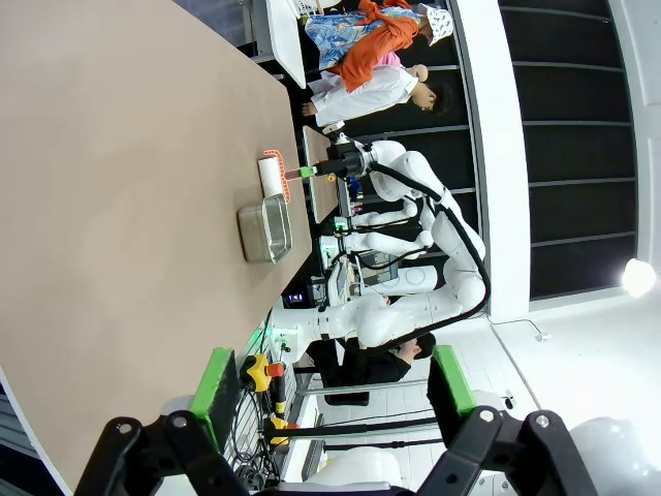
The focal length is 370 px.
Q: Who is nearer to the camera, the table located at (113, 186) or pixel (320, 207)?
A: the table located at (113, 186)
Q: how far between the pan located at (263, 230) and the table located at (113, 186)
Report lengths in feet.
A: 1.1ft
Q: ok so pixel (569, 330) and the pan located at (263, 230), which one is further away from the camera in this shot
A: pixel (569, 330)
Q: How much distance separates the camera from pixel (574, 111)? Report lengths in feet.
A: 13.5ft
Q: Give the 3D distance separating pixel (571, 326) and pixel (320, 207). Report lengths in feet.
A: 13.2ft
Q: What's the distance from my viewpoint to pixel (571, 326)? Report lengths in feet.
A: 14.0ft
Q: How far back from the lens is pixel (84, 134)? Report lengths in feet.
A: 1.0ft
